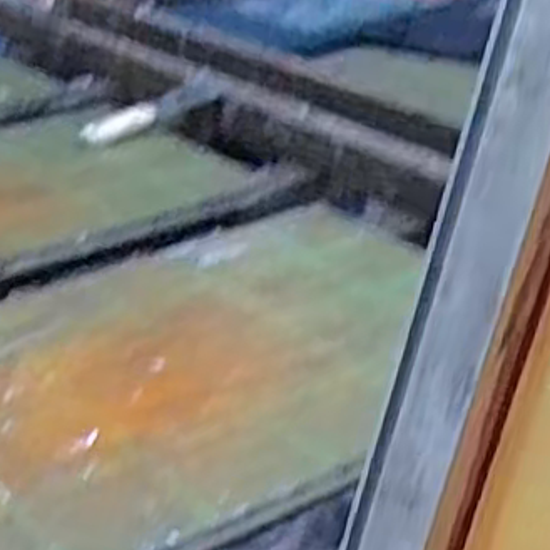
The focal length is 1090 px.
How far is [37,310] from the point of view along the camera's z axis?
0.979 m

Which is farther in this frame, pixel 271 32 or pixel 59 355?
pixel 271 32

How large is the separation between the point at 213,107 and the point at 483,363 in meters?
1.029

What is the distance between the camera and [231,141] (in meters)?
1.329

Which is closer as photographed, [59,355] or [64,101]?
[59,355]

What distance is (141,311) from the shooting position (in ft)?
3.183

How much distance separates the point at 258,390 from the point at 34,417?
174 mm

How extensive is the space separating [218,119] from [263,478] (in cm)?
70.8

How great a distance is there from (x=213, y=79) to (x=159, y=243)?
411mm

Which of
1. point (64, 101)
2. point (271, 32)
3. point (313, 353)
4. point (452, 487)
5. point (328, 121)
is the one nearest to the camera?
point (452, 487)

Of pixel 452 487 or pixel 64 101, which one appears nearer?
pixel 452 487

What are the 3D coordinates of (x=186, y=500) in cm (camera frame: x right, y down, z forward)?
(-6.0, 15.4, 72.7)

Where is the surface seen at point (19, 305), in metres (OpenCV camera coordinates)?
(-0.234, 0.028, 0.986)

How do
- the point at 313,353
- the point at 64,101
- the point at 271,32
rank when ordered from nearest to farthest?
1. the point at 313,353
2. the point at 64,101
3. the point at 271,32

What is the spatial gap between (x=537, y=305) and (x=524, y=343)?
0.016 m

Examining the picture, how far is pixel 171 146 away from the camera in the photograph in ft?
4.388

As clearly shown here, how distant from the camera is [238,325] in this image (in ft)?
3.078

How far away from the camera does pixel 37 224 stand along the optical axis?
1.173 m

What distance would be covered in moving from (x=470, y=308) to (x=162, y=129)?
3.287 feet

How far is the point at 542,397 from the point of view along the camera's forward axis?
1.351 feet

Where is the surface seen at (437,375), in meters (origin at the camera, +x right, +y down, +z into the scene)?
(0.062, 0.039, 0.417)

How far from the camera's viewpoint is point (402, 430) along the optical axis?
428mm

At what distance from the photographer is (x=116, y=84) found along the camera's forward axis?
1.551m
